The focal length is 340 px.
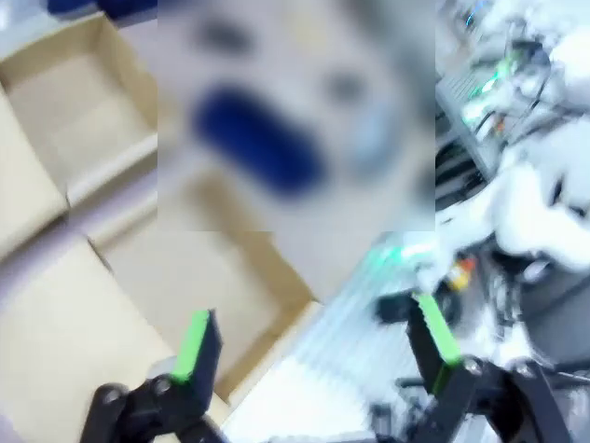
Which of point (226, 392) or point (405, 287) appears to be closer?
point (226, 392)

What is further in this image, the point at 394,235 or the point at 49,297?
the point at 394,235

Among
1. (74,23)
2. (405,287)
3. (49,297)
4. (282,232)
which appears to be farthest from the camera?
(405,287)

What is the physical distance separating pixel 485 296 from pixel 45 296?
3.899 feet

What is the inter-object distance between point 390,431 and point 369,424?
0.186 ft

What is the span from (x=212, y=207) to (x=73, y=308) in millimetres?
254

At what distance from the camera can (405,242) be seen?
3.009ft

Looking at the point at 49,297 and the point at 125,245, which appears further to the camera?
the point at 125,245

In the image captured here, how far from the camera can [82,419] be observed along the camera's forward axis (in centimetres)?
23.7

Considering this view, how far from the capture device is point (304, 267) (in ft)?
1.815

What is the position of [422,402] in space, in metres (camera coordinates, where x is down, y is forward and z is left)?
(0.505, 0.806, -0.357)

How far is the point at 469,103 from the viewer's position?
5.859ft

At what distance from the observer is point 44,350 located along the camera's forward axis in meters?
0.239

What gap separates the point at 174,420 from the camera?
8.2 cm

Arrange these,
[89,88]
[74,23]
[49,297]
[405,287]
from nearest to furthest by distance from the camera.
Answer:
[49,297]
[74,23]
[89,88]
[405,287]

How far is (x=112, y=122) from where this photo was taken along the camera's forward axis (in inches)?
16.50

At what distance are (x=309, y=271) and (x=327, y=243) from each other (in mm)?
68

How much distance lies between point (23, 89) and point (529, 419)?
1.908ft

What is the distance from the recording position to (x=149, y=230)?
417 mm

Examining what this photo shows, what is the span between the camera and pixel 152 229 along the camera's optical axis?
419 mm

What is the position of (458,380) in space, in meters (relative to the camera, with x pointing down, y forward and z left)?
(0.046, 0.082, -0.047)

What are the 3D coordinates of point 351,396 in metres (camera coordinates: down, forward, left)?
(0.403, 0.700, -0.131)

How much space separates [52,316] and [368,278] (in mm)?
724
